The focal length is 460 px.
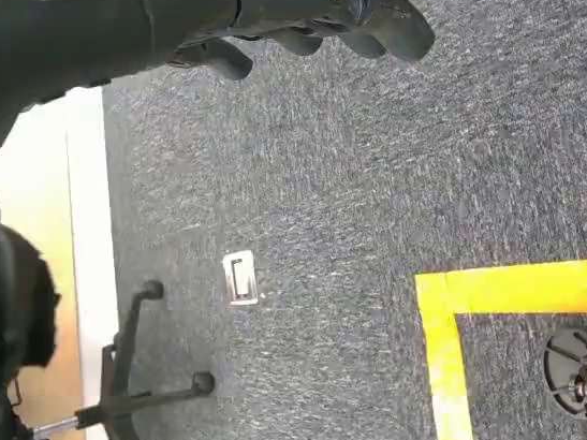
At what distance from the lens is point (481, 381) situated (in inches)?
21.51

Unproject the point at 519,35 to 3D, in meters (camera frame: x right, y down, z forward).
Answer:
(0.249, -0.203, 0.484)

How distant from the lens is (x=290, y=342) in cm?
83.1

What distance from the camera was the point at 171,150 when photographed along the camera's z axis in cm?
112.9

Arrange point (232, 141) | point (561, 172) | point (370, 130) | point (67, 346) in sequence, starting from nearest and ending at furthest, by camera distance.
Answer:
point (561, 172)
point (370, 130)
point (232, 141)
point (67, 346)

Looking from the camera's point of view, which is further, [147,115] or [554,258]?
[147,115]

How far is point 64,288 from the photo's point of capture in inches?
57.26

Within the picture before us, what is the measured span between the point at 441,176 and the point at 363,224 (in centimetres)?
14.9

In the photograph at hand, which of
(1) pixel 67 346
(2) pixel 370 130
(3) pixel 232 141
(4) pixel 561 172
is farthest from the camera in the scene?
(1) pixel 67 346

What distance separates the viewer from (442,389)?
0.59 meters

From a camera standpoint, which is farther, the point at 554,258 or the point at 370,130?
the point at 370,130

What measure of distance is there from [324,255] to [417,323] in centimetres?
19.4

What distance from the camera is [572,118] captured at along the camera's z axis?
44.9 cm

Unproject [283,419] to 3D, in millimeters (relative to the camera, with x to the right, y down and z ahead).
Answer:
(-17, 367, 857)

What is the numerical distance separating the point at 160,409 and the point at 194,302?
37.4 centimetres

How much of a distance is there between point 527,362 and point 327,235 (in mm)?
341

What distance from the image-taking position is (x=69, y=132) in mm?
1470

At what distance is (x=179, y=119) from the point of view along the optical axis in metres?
1.09

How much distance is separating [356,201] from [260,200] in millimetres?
240

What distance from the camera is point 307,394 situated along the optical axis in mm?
800

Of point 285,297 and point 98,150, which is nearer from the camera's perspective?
point 285,297

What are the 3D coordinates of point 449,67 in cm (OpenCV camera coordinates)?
(19.2, -18.9, 55.2)
